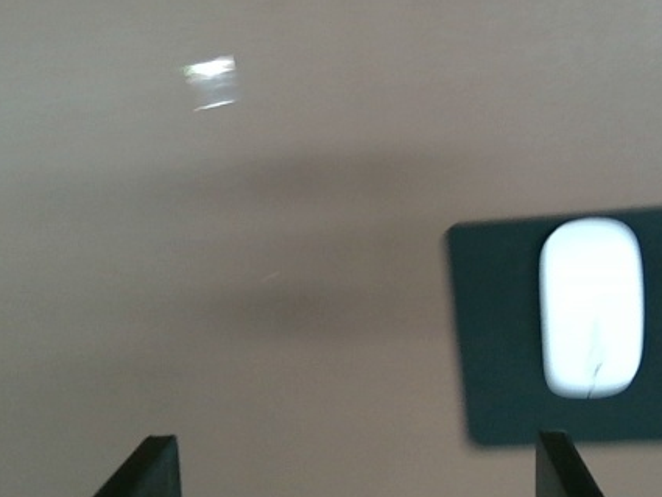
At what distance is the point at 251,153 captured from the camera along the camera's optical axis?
397 mm

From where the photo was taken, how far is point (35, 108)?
425 millimetres

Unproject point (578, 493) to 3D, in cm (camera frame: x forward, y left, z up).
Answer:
(11.6, -4.9, -4.8)

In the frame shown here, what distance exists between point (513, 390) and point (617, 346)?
0.243ft

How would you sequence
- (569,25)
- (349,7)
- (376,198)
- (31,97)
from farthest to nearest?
1. (31,97)
2. (376,198)
3. (349,7)
4. (569,25)

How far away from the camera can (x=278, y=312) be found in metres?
0.42

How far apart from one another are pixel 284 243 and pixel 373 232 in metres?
0.06

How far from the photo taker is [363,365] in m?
0.42

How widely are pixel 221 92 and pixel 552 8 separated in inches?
8.24

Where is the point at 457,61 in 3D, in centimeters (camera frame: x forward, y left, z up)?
(35.0, -7.5, 11.2)

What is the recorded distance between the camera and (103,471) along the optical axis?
49.5cm

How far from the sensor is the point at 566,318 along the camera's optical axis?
37.4cm

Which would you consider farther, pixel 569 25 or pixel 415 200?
pixel 415 200

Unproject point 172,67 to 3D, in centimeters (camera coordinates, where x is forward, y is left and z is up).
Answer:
(39.4, 10.1, 11.6)

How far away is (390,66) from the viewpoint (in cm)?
36.0

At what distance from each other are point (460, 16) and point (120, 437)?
389 millimetres

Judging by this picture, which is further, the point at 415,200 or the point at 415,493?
the point at 415,493

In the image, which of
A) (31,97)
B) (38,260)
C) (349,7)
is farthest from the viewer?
(38,260)

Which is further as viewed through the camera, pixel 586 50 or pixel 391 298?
pixel 391 298

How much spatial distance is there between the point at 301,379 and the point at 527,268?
17.5cm

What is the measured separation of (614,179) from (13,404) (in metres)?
0.47

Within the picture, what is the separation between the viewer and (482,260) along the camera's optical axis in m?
0.38

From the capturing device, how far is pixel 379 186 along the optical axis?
38.2cm
